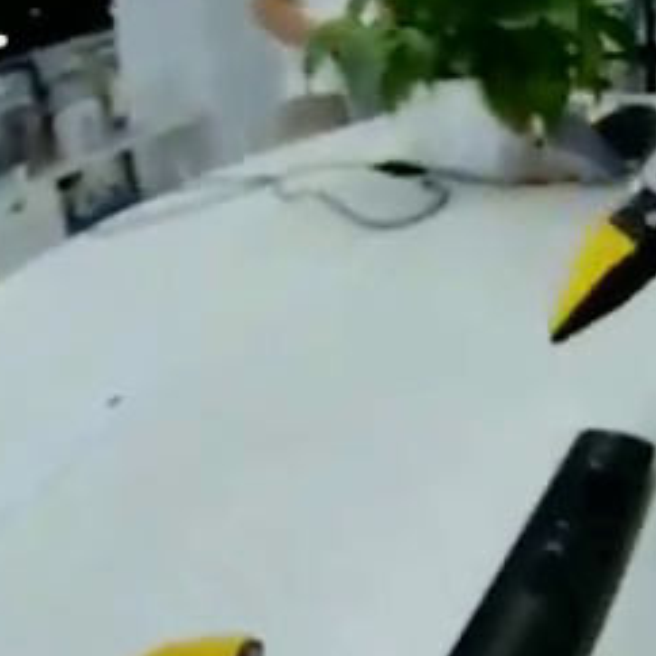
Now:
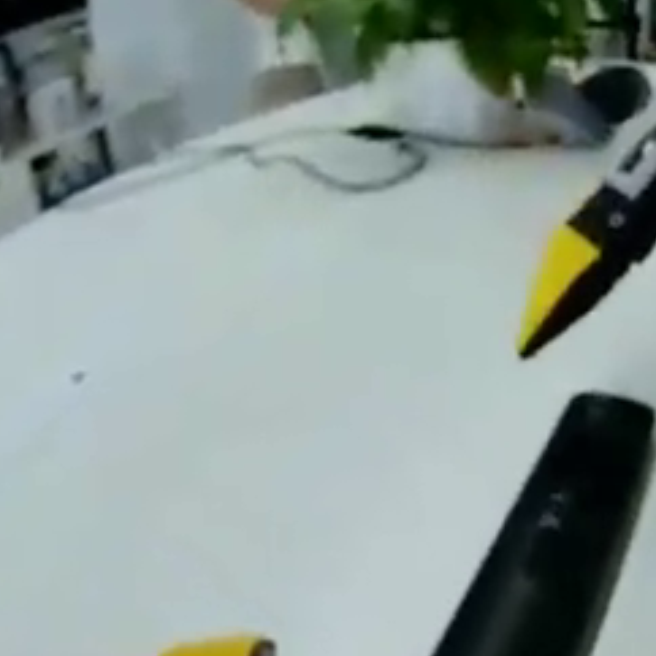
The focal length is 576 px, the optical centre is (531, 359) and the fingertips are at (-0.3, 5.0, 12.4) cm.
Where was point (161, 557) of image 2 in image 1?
[182, 574]
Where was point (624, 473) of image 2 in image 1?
[623, 505]
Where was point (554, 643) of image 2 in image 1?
[556, 653]
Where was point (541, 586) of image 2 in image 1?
[545, 603]
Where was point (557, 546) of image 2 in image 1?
[559, 568]
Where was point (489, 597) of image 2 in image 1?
[496, 613]
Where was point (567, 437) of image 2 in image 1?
[573, 470]
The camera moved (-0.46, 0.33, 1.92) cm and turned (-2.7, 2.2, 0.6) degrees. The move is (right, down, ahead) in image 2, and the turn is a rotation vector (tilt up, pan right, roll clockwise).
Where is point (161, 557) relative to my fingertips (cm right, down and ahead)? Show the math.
Same point in image 1: (182, 574)
Lens distortion: too large to triangulate
Estimated depth ≈ 17.8 cm
Right of the camera ≈ -14.2 cm
Down from the camera ≈ 7.6 cm
Offset = (right, down, depth) - fingertips = (-14.2, 7.6, 17.8) - (-0.3, 5.0, 12.4) = (-13.9, 2.6, 5.4) cm
Would the fingertips close on that exact spot? no
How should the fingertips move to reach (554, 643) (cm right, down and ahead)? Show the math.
Same point in image 1: (556, 653)
Lens distortion: too large to triangulate
Estimated depth ≈ 14.8 cm
Right of the camera ≈ 0.6 cm
Down from the camera ≈ 8.0 cm
Offset = (right, down, depth) - fingertips = (0.6, 8.0, 14.8) - (-0.3, 5.0, 12.4) = (0.9, 3.0, 2.4) cm
Would the fingertips close on that exact spot? no
